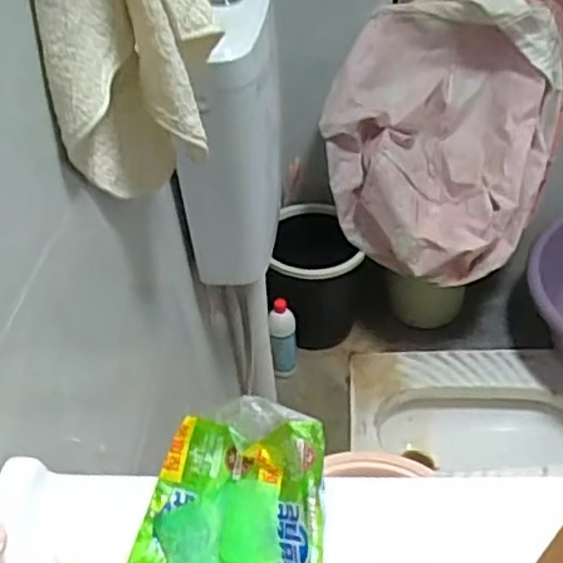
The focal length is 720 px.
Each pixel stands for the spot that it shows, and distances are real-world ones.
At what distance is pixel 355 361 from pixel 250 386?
0.326m

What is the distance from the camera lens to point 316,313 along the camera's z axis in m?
1.606

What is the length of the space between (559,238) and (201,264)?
95.6 centimetres

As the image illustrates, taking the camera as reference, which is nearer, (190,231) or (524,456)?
(190,231)

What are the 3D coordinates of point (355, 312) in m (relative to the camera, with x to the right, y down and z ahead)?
(0.171, 0.071, 1.650)

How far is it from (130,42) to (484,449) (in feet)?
4.168

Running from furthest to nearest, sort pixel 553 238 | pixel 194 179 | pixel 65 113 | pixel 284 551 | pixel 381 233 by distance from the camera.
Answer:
pixel 553 238 → pixel 381 233 → pixel 194 179 → pixel 65 113 → pixel 284 551

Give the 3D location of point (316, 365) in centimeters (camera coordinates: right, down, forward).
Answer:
(8.1, 19.4, 166.2)

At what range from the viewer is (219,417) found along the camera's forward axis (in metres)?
0.486

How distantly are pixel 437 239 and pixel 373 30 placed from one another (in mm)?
442

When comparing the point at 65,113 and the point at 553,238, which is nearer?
the point at 65,113

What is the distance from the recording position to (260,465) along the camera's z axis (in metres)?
0.474

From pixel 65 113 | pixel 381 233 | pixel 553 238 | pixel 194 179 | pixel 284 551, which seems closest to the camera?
pixel 284 551

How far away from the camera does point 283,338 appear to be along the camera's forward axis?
1.580 meters

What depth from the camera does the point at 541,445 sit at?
1567mm

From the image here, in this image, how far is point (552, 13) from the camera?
1355 millimetres

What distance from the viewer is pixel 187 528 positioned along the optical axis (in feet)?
1.493

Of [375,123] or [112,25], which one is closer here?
[112,25]

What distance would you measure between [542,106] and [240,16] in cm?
69.4

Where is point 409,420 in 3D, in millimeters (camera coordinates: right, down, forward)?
(288, 313, 1604)

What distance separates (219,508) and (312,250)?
3.979 feet

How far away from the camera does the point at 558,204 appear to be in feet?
5.130

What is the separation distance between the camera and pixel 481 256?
1356 millimetres
